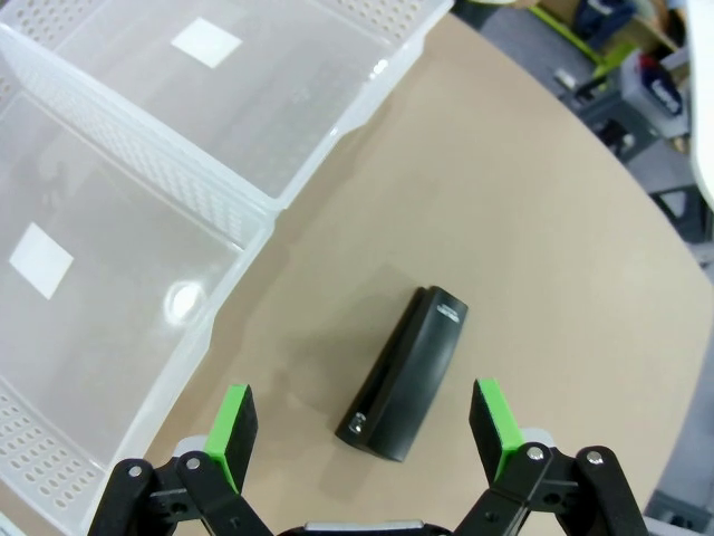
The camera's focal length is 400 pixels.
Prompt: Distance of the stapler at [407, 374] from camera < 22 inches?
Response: yes

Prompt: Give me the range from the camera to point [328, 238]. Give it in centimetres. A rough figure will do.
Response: Approximately 28 centimetres.

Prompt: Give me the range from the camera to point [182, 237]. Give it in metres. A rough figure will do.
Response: I'd estimate 0.25 metres.

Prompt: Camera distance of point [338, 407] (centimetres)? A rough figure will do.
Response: I'd say 26 centimetres.

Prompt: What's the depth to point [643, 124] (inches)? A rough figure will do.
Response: That's 44 inches.

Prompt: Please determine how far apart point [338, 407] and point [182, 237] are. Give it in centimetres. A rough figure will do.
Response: Straight line: 15 centimetres.

